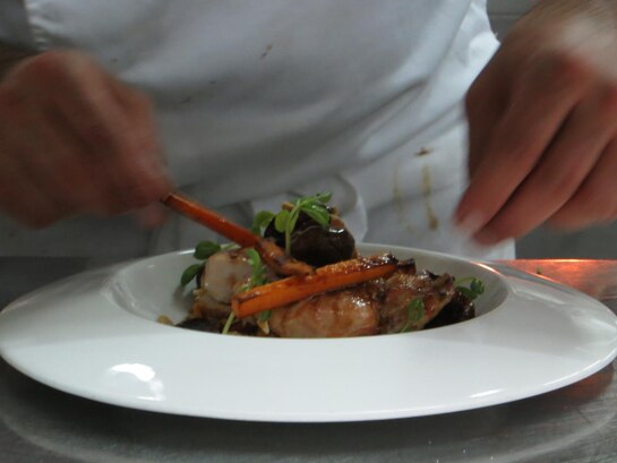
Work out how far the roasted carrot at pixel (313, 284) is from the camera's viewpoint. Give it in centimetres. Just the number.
59.8
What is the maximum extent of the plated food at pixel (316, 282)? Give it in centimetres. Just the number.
13.9
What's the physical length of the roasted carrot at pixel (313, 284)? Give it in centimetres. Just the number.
7.9
